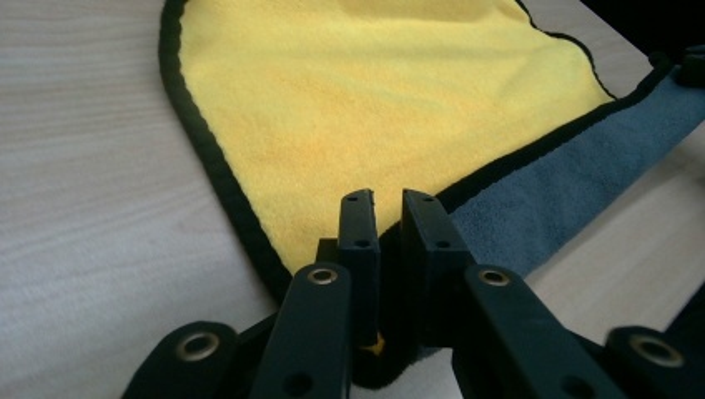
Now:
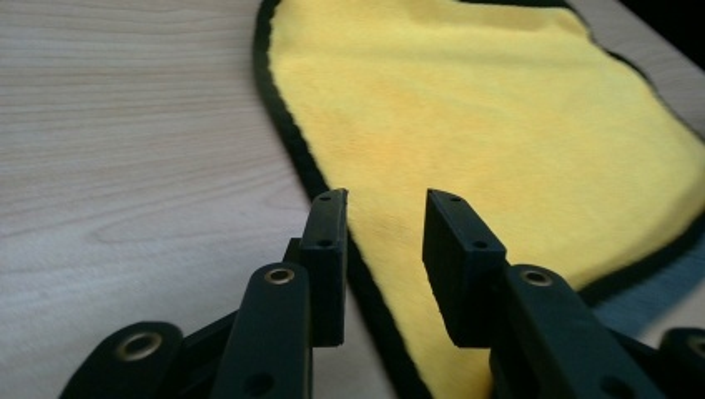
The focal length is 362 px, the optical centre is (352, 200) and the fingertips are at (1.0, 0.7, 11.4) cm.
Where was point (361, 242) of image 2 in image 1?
[281, 247]
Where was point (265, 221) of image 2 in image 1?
[178, 248]
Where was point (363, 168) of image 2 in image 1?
[283, 172]
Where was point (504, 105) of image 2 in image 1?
[440, 96]
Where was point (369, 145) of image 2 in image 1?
[292, 147]
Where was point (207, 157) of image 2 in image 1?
[111, 181]
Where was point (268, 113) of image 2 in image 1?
[183, 126]
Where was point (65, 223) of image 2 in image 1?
out of view
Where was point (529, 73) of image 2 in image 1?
[468, 62]
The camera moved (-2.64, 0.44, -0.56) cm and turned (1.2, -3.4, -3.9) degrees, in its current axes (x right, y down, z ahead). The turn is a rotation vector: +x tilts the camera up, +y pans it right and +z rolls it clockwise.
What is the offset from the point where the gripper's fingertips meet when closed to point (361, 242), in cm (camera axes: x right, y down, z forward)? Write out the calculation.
In image 1: (281, 247)
Lens distortion: small
Corrected for the turn = (281, 247) rotated by (-1.2, 3.4, 3.9) degrees = (300, 250)
Parallax in x = 300 − 361 = -61 px
Pixels from centre = 300 − 352 = -52 px
Depth = (focal length × move right − pixels from centre × move ahead) / parallax = (362 × (-2.64) − (-52) × (-0.56)) / (-61) = (-955.68 − 29.12) / (-61) = -984.8 / (-61) = 16.1 cm
Right of the camera = (x − centre x) × depth / focal length = (361 − 352) × 16.1 / 362 = 0.4 cm
Down from the camera = (y − centre y) × depth / focal length = (242 − 200) × 16.1 / 362 = 1.9 cm
Offset = (right, down, depth) − fingertips = (0.4, 1.9, 16.1) − (1.0, 0.7, 11.4) = (-0.6, 1.2, 4.7) cm
Between the fingers? no
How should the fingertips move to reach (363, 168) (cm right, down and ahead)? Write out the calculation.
In image 1: (283, 172)
Lens distortion: small
Corrected for the turn = (283, 172) rotated by (-1.2, 3.4, 3.9) degrees = (307, 176)
Parallax in x = 307 − 363 = -56 px
Pixels from centre = 307 − 352 = -45 px
Depth = (focal length × move right − pixels from centre × move ahead) / parallax = (362 × (-2.64) − (-45) × (-0.56)) / (-56) = (-955.68 − 25.2) / (-56) = -980.88 / (-56) = 17.5 cm
Right of the camera = (x − centre x) × depth / focal length = (363 − 352) × 17.5 / 362 = 0.5 cm
Down from the camera = (y − centre y) × depth / focal length = (168 − 200) × 17.5 / 362 = -1.5 cm
Offset = (right, down, depth) − fingertips = (0.5, -1.5, 17.5) − (1.0, 0.7, 11.4) = (-0.5, -2.2, 6.1) cm
Between the fingers? no
